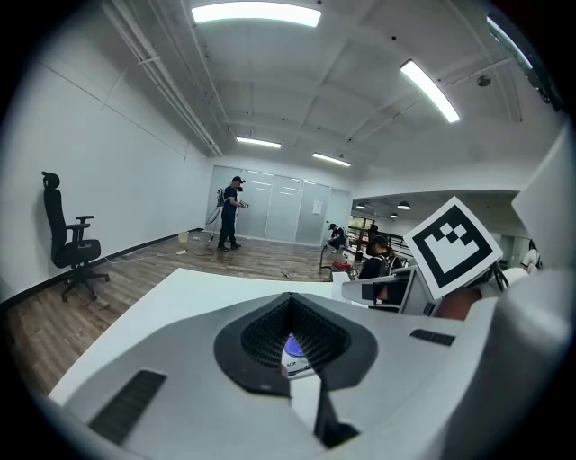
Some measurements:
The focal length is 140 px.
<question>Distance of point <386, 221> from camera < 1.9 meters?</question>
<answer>no</answer>
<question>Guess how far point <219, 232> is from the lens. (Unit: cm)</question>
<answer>427.0 centimeters</answer>
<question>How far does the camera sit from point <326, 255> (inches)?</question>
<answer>149.5 inches</answer>
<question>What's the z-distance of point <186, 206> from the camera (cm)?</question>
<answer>317.7 centimeters</answer>
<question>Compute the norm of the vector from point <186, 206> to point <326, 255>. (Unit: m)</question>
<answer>4.145 meters</answer>
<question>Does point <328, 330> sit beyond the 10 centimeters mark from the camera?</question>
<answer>no</answer>
